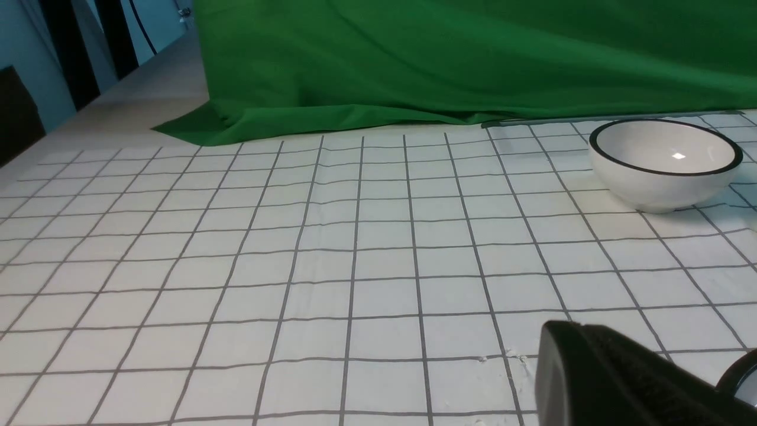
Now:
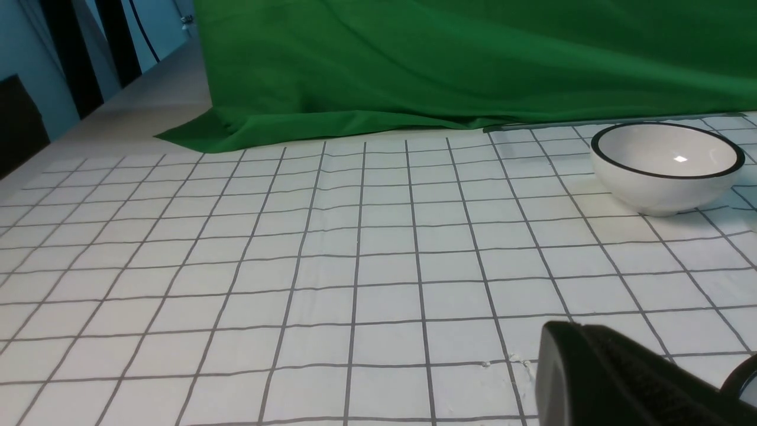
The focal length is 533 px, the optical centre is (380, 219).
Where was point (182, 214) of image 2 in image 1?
[179, 207]
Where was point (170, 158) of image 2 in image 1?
[166, 150]
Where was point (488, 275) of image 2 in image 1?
[485, 270]
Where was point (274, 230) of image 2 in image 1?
[271, 224]
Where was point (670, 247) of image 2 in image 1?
[668, 243]
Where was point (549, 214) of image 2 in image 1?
[546, 210]
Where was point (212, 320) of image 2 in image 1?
[208, 313]
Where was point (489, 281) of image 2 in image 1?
[487, 277]
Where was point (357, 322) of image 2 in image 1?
[354, 316]
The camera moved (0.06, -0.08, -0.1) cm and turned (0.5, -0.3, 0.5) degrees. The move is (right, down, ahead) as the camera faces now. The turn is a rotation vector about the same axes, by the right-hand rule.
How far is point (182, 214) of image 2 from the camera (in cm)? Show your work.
Match in image 1: (179, 207)
Lens distortion: small
Without the rotation = (179, 207) rotated by (-0.5, 0.3, -0.5) degrees = (182, 213)
Disparity in y = 213 - 214 = -1 px, too small to triangulate
Depth ≈ 49.9 cm
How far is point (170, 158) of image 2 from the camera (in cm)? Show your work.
Match in image 1: (166, 150)
Lens distortion: small
Without the rotation = (166, 150) rotated by (-0.5, 0.3, -0.5) degrees = (169, 157)
Disparity in x = 169 - 170 = -1 px, too small to triangulate
Depth ≈ 61.7 cm
